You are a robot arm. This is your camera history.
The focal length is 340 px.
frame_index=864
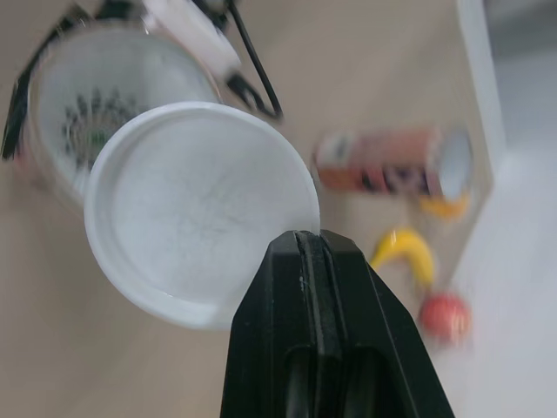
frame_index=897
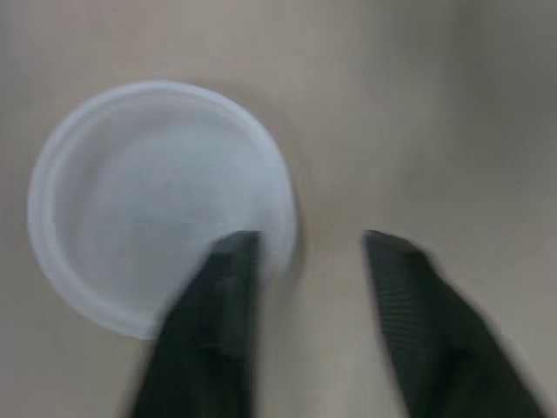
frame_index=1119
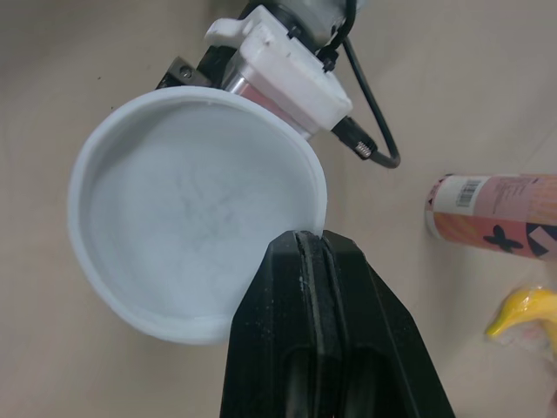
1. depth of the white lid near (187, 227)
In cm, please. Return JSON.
{"value_cm": 10.4}
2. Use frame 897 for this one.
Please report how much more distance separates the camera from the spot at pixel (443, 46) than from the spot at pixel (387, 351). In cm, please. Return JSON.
{"value_cm": 3.1}
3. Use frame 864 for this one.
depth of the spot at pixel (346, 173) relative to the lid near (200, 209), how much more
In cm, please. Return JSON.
{"value_cm": 23.6}
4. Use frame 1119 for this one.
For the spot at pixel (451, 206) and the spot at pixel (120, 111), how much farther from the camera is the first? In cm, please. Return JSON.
{"value_cm": 21.2}
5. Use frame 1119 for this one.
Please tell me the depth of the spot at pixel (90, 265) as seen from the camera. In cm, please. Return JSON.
{"value_cm": 8.5}
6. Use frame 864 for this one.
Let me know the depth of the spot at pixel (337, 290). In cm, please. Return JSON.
{"value_cm": 6.6}
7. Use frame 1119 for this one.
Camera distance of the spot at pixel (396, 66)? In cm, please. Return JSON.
{"value_cm": 28.2}
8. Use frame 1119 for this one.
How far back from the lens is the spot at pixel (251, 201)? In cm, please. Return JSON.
{"value_cm": 10.5}
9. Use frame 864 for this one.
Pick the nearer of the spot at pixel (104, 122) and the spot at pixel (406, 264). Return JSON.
{"value": "spot at pixel (104, 122)"}
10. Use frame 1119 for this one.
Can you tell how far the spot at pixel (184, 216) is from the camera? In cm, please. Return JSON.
{"value_cm": 10.4}
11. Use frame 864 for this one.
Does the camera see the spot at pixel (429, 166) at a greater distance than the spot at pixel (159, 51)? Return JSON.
{"value": true}
